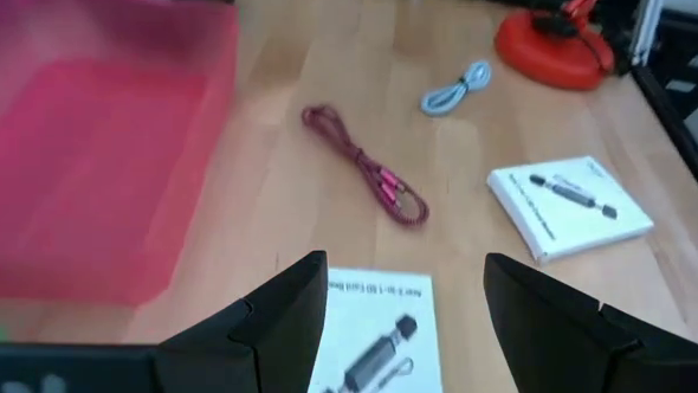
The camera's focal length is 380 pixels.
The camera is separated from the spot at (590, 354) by 2.4 in.
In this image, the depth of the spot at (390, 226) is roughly 11.6 in.
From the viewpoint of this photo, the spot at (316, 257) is 4.0 in away.
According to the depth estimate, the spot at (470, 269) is 11.0 in from the camera.
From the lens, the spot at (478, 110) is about 16.0 in away.
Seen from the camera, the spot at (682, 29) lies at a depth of 22.7 in.
